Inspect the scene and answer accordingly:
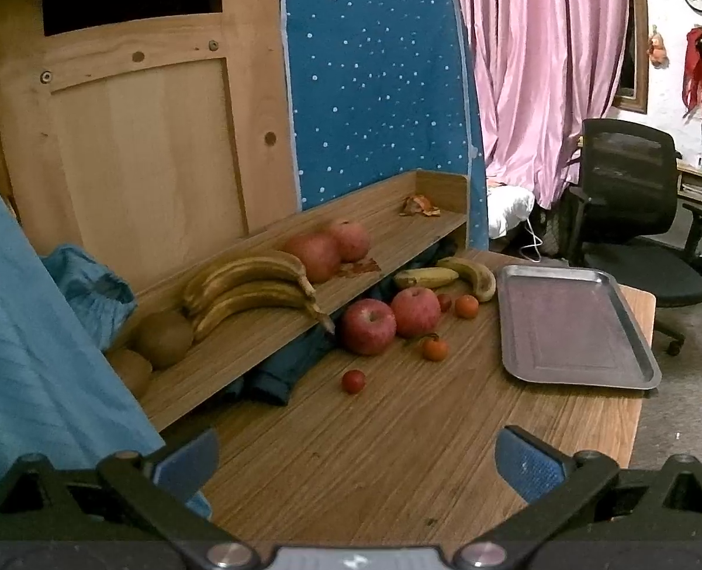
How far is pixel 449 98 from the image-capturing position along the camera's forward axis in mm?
770

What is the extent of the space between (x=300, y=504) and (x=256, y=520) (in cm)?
4.2

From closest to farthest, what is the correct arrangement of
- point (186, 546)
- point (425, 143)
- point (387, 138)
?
point (186, 546)
point (387, 138)
point (425, 143)

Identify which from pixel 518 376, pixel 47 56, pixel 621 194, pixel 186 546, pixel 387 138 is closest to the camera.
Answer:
pixel 186 546

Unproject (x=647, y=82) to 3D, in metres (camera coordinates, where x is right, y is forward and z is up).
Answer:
(1.729, 1.913, 1.249)

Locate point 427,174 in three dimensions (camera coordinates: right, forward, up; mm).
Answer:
(141, 784, 208)

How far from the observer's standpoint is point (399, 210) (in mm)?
776

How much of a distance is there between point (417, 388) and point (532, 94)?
2392 mm

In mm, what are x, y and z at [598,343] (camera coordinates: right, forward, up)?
(329, 506, -72)

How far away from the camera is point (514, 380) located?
46.1 centimetres

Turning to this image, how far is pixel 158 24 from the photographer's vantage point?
36.0 cm

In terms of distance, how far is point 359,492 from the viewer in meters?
0.345

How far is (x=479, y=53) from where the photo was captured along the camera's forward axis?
242.8cm

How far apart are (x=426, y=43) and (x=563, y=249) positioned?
197.5cm

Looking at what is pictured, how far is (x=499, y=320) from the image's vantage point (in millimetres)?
577

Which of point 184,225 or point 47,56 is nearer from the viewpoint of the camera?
point 47,56

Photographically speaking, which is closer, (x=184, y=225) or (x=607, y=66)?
(x=184, y=225)

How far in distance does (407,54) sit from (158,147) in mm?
463

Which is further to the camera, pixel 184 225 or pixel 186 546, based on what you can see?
pixel 184 225

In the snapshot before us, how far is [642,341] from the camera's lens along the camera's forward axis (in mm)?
476

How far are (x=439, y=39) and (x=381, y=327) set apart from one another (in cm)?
56.1

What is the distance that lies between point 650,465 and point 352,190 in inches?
49.78

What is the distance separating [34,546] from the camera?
4.6 cm
